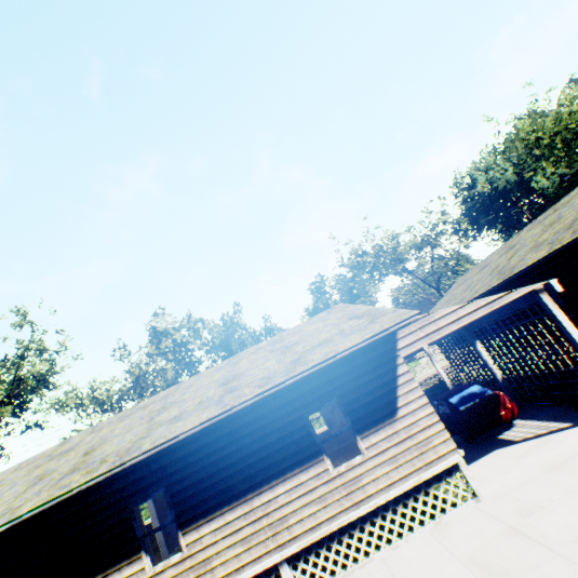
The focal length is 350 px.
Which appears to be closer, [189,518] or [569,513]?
[569,513]

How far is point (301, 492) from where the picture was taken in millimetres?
8822

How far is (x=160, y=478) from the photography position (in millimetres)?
8906

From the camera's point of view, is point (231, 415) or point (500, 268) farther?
point (500, 268)

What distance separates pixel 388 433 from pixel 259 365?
4132mm

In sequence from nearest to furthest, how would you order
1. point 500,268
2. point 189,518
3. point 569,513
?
1. point 569,513
2. point 189,518
3. point 500,268

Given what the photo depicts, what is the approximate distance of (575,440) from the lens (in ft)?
31.1

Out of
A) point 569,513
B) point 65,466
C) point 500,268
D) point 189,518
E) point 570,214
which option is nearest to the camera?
point 569,513

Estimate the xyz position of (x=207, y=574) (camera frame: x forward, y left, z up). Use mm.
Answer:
(8282, 1960, -6786)

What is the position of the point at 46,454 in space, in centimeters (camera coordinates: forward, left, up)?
(1277, 928, -633)

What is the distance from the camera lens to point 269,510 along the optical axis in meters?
8.69

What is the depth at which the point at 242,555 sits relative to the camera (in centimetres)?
840

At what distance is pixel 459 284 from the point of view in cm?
2616

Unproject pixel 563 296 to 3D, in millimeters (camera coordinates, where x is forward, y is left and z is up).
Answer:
(14852, -11075, -309)

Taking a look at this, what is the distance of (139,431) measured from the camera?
980 centimetres

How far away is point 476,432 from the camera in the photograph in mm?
12287

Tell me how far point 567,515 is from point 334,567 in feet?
16.3

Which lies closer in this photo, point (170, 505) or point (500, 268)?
point (170, 505)

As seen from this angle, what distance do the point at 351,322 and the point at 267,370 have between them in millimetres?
3060

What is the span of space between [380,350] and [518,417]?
718 cm

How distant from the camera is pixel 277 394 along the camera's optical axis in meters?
9.54

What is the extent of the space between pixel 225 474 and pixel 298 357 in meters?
3.56

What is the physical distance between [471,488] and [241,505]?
5688 mm
